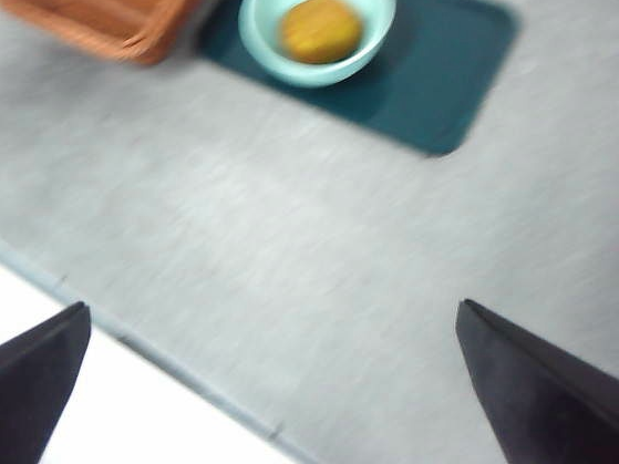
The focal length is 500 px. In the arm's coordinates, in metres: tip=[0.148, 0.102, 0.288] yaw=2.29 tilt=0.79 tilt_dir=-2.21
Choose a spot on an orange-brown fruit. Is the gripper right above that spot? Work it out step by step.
Orange-brown fruit: pixel (320, 29)
Where the gripper would land: (347, 378)
Offset right in the image ≈ -0.004 m
Offset up in the image ≈ 0.270 m
Image right, in the arm's axes = (cos(yaw), sin(yaw)) = (cos(2.29), sin(2.29)) = (-0.659, 0.752)
Image up, in the arm's axes = (-sin(yaw), cos(yaw)) = (-0.752, -0.659)
Move = offset right · image right + offset up · image up = -0.004 · (-0.659, 0.752) + 0.270 · (-0.752, -0.659) = (-0.200, -0.181) m
New position = tip + move = (0.148, 0.102) + (-0.200, -0.181) = (-0.052, -0.079) m
Distance to move = √((-0.200)² + (-0.181)²) = 0.270 m
Lined up (within 0.02 m)? 0.270 ≥ 0.02, so no
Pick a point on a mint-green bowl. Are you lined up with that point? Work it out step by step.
Mint-green bowl: pixel (265, 9)
Where the gripper would land: (347, 378)
Offset right in the image ≈ -0.051 m
Offset up in the image ≈ 0.299 m
Image right, in the arm's axes = (cos(yaw), sin(yaw)) = (cos(2.29), sin(2.29)) = (-0.659, 0.752)
Image up, in the arm's axes = (-sin(yaw), cos(yaw)) = (-0.752, -0.659)
Move = offset right · image right + offset up · image up = -0.051 · (-0.659, 0.752) + 0.299 · (-0.752, -0.659) = (-0.191, -0.235) m
New position = tip + move = (0.148, 0.102) + (-0.191, -0.235) = (-0.043, -0.133) m
Distance to move = √((-0.191)² + (-0.235)²) = 0.303 m
Lined up (within 0.02 m)? 0.303 ≥ 0.02, so no
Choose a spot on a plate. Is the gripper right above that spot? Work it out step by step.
Plate: pixel (441, 65)
Where the gripper would land: (347, 378)
Offset right in the image ≈ 0.095 m
Offset up in the image ≈ 0.256 m
Image right, in the arm's axes = (cos(yaw), sin(yaw)) = (cos(2.29), sin(2.29)) = (-0.659, 0.752)
Image up, in the arm's axes = (-sin(yaw), cos(yaw)) = (-0.752, -0.659)
Move = offset right · image right + offset up · image up = 0.095 · (-0.659, 0.752) + 0.256 · (-0.752, -0.659) = (-0.255, -0.097) m
New position = tip + move = (0.148, 0.102) + (-0.255, -0.097) = (-0.107, 0.005) m
Distance to move = √((-0.255)² + (-0.097)²) = 0.273 m
Lined up (within 0.02 m)? 0.273 ≥ 0.02, so no
